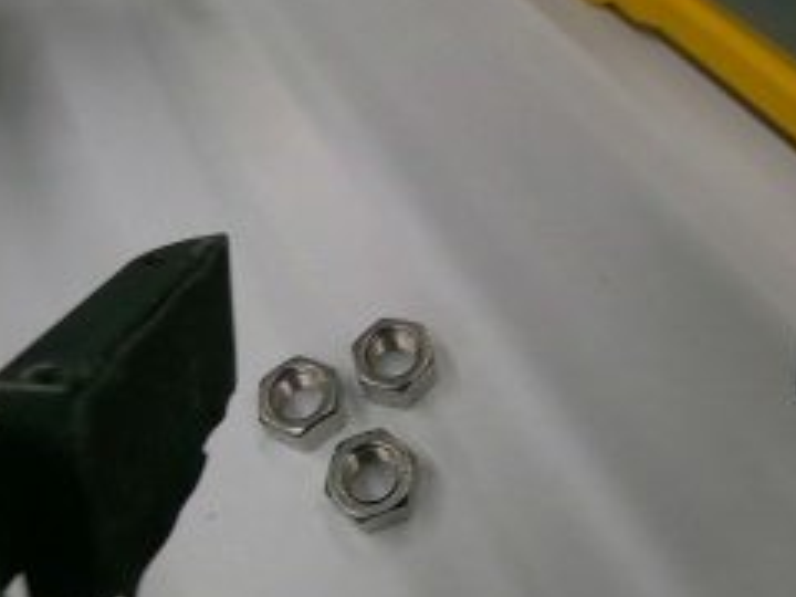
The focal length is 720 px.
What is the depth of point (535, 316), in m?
0.21
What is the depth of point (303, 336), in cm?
21.5
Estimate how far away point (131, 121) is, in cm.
27.4
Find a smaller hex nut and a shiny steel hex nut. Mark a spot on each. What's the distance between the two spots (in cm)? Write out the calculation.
Smaller hex nut: pixel (373, 475), depth ≈ 18.7 cm
Shiny steel hex nut: pixel (303, 422), depth ≈ 18.7 cm
Gap in the image plane ≈ 2.3 cm
Depth gap = 18.7 - 18.7 = 0.0 cm
Distance = sqrt(gap in the image plane^2 + depth gap^2) = sqrt(2.3^2 + 0.0^2) = 2.3 cm
